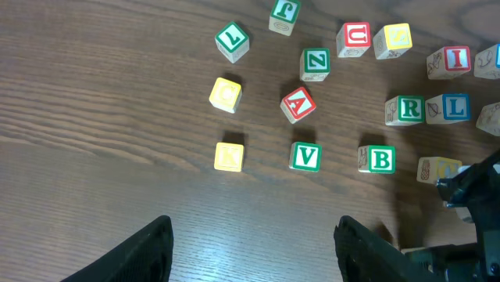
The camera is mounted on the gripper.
Estimate, in the real 3D scene, the distance from the yellow block at (x=228, y=163) to the yellow cube at (x=226, y=94).
Options: 227 mm | 78 mm | 46 mm | 133 mm
78 mm

Find the true width of the yellow block at (x=228, y=163). Use mm. Roughly is fine.
30 mm

The small wooden cube at (x=231, y=38) to the red-lettered cube at (x=298, y=106), how far?
Options: 111 mm | 56 mm
111 mm

Does the yellow cube at (x=226, y=94) fit in 10 mm of space side to side?
Options: No | Yes
No

